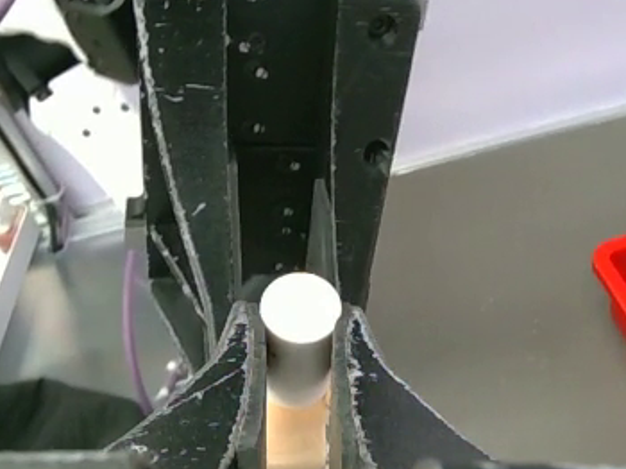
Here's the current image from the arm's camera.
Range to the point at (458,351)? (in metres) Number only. 0.620
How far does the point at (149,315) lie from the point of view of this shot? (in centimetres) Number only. 73.9
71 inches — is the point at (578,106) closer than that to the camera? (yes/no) Yes.
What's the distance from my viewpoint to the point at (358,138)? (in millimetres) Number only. 184
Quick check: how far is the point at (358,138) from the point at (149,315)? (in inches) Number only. 23.4
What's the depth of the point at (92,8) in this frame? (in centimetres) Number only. 29.9
